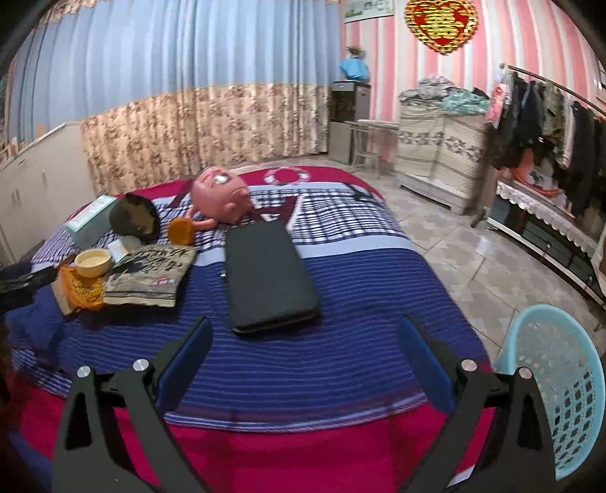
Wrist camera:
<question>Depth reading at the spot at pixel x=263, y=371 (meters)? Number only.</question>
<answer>0.153</answer>
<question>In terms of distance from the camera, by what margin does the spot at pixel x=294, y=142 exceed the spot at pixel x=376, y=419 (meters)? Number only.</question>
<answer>2.492</answer>
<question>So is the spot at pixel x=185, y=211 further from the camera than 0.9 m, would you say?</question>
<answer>no</answer>
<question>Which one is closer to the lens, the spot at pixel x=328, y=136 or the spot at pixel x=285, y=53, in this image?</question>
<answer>spot at pixel x=285, y=53</answer>
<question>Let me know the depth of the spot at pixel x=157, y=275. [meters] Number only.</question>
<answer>0.202</answer>
